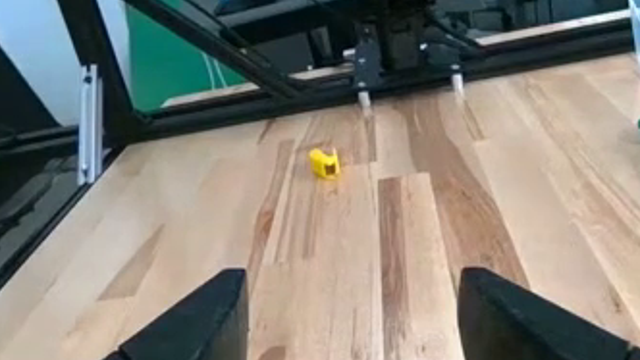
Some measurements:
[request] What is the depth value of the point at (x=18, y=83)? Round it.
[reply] 309 cm
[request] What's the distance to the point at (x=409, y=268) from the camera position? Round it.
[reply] 41 cm
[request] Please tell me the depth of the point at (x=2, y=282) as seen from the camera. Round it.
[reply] 52 cm
